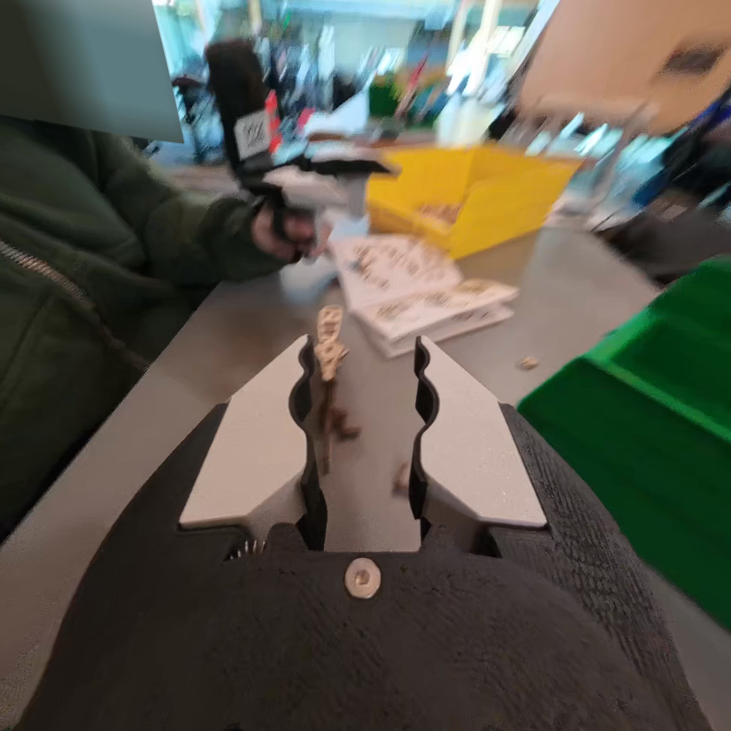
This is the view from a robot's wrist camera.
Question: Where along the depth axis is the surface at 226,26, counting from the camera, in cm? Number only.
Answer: 443

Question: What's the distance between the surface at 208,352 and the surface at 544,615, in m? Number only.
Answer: 0.31

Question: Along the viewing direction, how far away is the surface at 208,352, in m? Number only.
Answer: 0.29

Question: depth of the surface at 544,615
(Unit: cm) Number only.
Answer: 5

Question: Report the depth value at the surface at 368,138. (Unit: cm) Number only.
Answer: 75

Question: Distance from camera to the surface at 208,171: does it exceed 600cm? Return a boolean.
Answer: false

